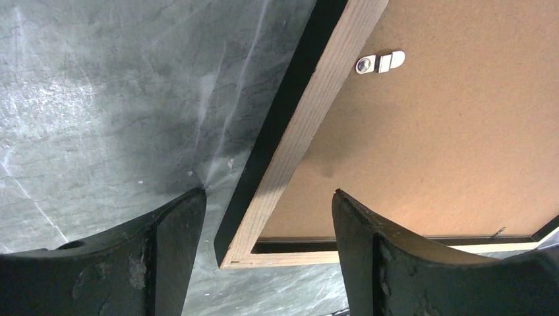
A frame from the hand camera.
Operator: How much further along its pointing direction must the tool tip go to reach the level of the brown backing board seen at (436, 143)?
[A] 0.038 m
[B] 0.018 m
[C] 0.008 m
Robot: [A]
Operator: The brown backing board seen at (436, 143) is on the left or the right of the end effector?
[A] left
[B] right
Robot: [B]
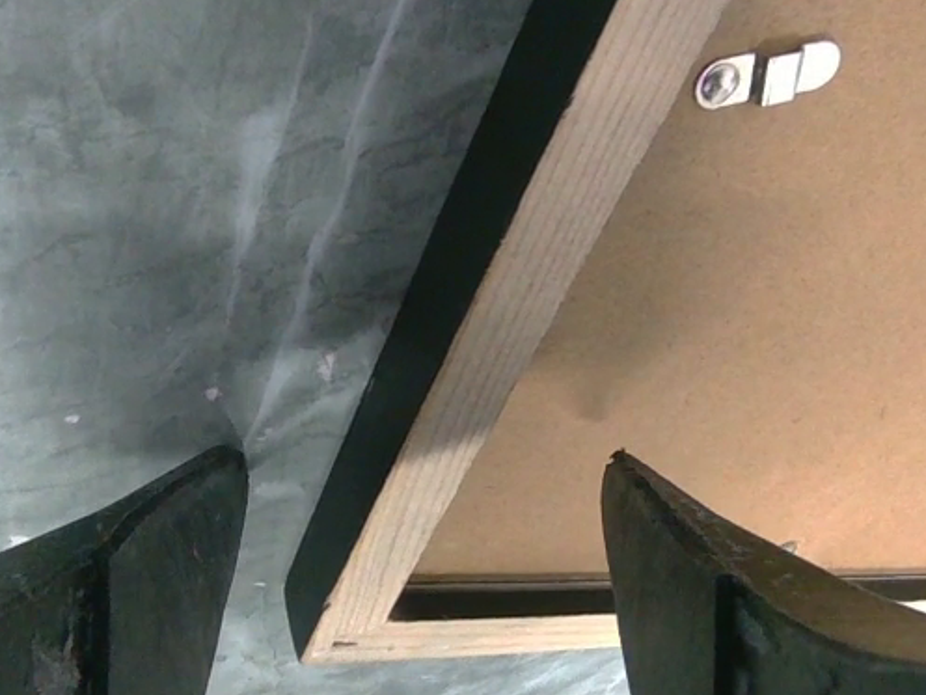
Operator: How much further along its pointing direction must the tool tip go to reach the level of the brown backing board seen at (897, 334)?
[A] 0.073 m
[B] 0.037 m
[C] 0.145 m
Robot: [B]
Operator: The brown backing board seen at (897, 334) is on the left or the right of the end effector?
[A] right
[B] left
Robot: [A]
